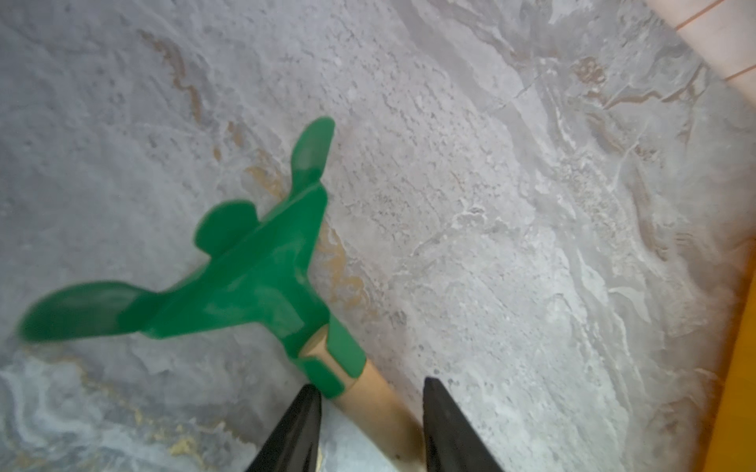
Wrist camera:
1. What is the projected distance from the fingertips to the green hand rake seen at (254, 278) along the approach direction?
1.3 centimeters
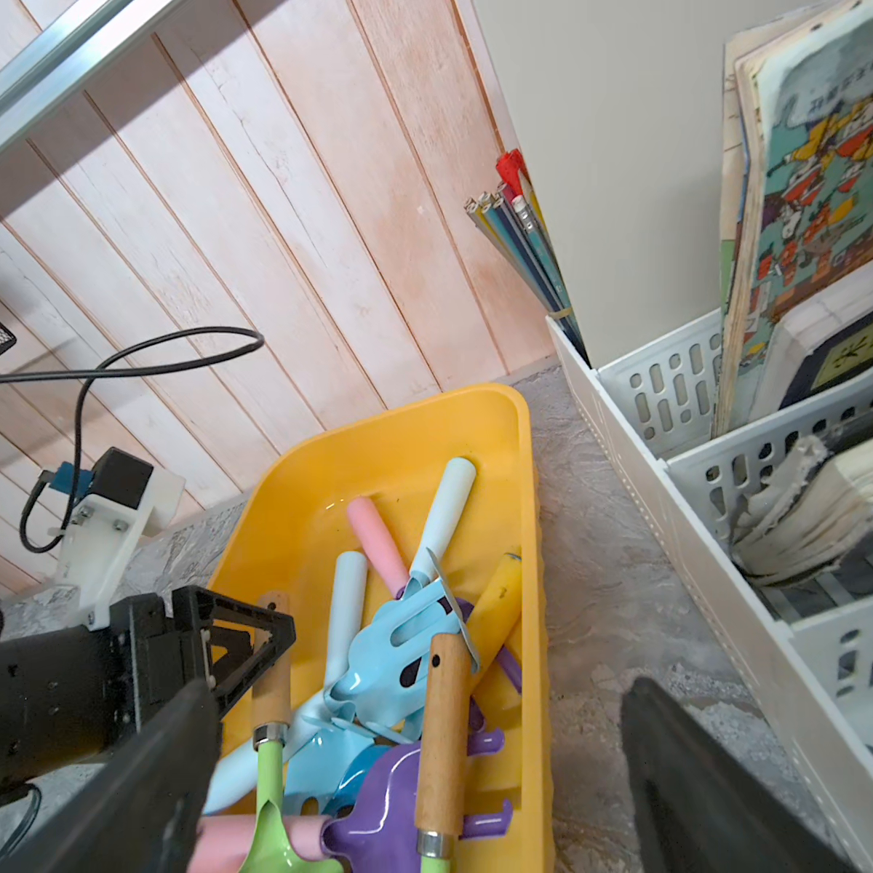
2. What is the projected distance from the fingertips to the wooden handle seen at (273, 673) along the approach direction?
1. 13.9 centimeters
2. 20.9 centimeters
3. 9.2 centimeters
1. 13.9 centimeters
